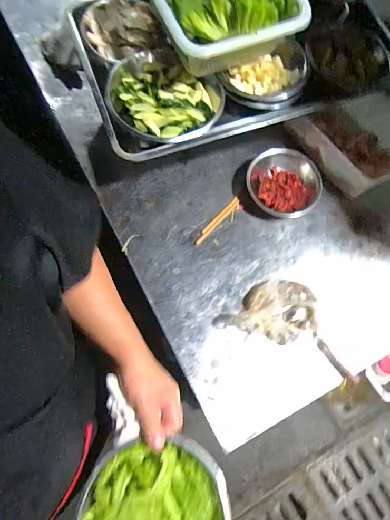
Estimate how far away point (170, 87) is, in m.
0.585
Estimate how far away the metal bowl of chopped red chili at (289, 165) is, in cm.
69.1
